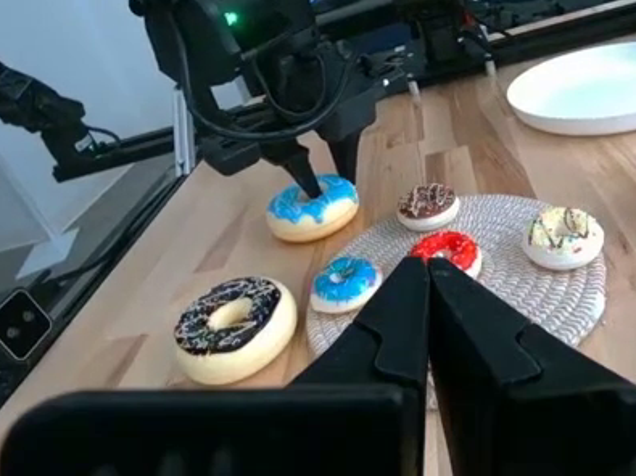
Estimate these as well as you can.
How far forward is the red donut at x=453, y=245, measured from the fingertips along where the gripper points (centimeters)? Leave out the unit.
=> 20.5
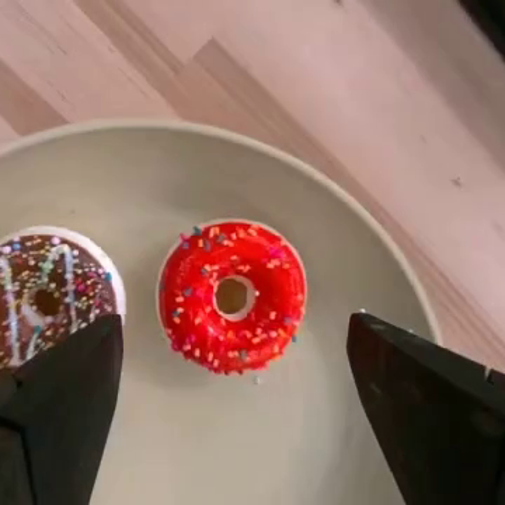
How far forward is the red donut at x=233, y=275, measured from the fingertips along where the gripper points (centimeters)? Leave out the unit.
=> 3.0
